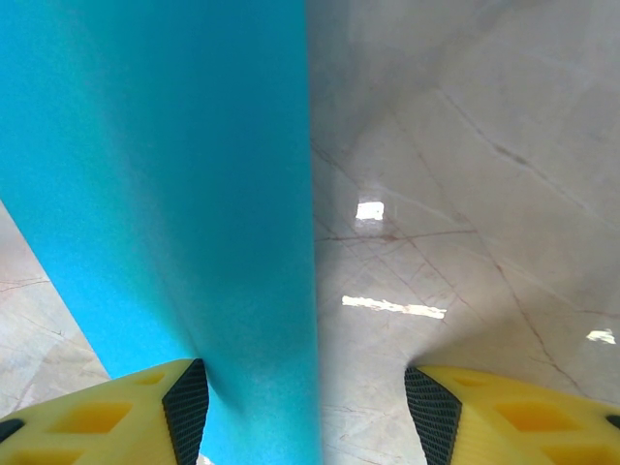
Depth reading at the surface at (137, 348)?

From the lens, the surface at (137, 348) is about 119 millimetres away.

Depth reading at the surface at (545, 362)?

From the lens, the surface at (545, 362) is about 75 millimetres away.

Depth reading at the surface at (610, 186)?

From the lens, the surface at (610, 186) is about 52 millimetres away.

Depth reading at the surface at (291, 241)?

From the lens, the surface at (291, 241) is about 72 millimetres away.

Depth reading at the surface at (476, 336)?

From the lens, the surface at (476, 336) is about 76 millimetres away.

